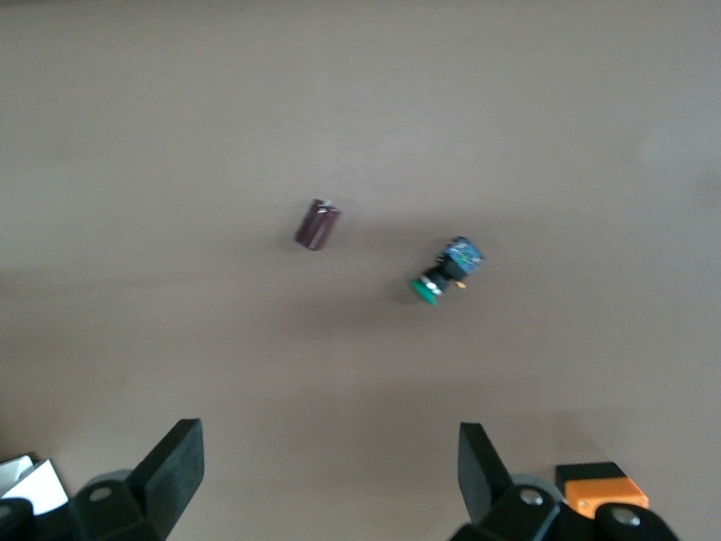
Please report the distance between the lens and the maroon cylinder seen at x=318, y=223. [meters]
It's roughly 0.468 meters from the lens.
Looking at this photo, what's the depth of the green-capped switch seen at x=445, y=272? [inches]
18.9 inches or so.
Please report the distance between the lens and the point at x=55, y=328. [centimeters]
Somewhere near 51.8 centimeters.
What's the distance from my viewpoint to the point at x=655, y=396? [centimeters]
I'd say 52.7 centimeters.
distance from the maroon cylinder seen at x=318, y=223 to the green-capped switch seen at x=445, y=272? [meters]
Best guess: 0.149 meters.
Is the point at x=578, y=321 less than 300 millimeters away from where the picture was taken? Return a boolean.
false
